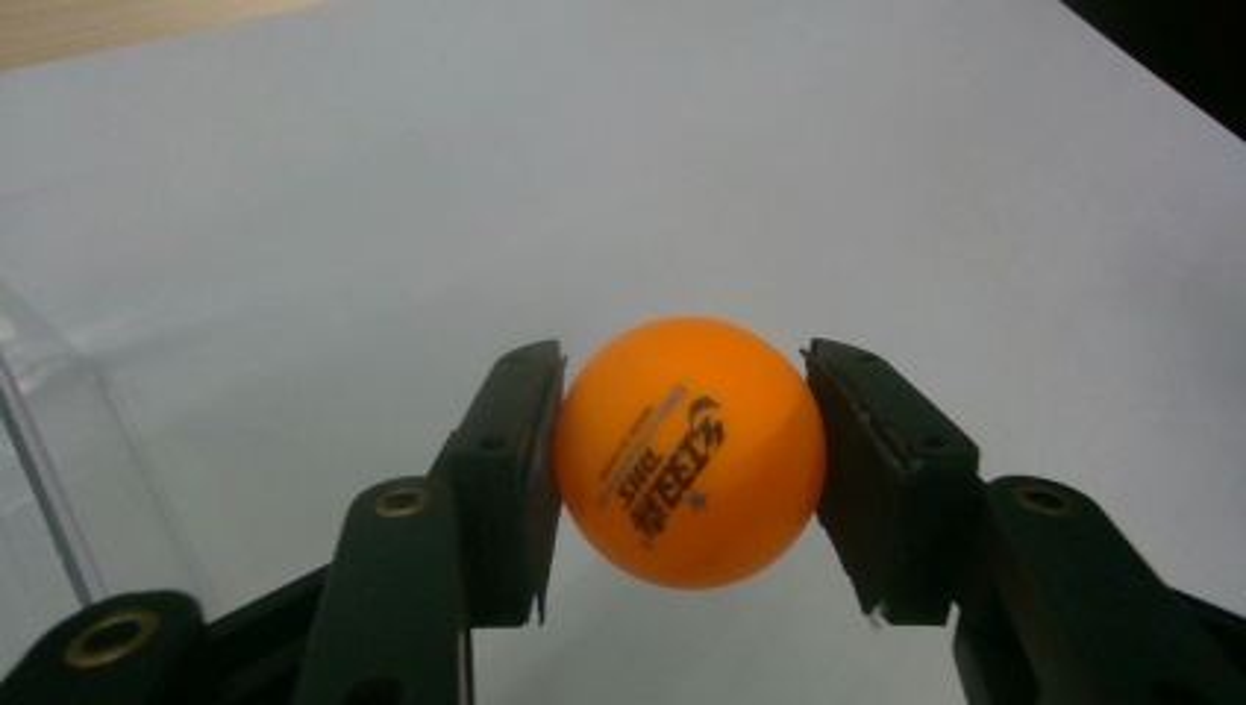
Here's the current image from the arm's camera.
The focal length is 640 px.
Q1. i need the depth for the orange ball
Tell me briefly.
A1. Depth: 80 millimetres.

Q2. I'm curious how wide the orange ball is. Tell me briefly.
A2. 36 millimetres or so.

